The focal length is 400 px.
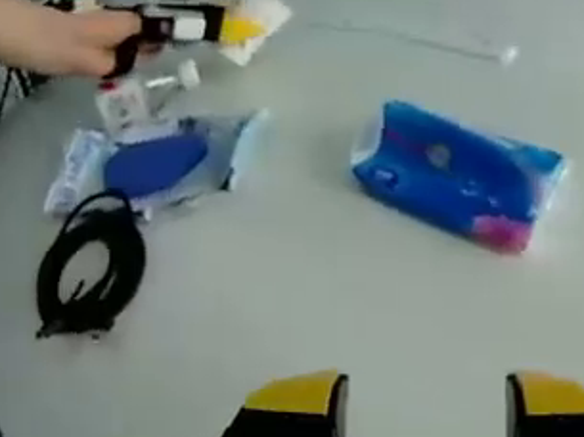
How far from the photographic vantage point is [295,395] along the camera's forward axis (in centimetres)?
9.7

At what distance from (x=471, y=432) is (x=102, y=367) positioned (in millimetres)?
214

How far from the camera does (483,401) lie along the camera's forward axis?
0.539 feet

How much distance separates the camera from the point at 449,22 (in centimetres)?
48.8

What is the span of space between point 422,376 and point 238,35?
364mm

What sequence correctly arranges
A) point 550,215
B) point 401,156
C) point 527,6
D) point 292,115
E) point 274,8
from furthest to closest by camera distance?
point 527,6 > point 274,8 > point 292,115 > point 401,156 > point 550,215

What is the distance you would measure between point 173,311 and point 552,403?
0.218 m

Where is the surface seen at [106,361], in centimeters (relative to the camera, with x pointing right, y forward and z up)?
(-12.4, 22.9, -8.8)

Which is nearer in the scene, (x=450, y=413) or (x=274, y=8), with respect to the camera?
(x=450, y=413)

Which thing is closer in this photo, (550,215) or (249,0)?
(550,215)

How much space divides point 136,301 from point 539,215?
0.870 ft

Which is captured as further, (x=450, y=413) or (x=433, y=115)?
(x=433, y=115)

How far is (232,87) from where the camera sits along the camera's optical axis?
17.39 inches

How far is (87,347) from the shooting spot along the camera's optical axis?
0.238 m

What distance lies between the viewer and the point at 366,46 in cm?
46.0

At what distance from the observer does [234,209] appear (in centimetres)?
29.6

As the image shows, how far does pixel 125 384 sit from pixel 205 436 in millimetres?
63

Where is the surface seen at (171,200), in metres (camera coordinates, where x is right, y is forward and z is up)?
(-0.098, 0.316, 0.013)

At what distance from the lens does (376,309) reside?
0.216m

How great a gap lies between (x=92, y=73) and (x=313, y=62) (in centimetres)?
25.3

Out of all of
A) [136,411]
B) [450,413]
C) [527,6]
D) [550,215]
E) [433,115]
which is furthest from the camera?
[527,6]

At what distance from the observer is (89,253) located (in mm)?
299

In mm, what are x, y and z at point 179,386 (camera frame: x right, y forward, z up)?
(-69, 209, -91)
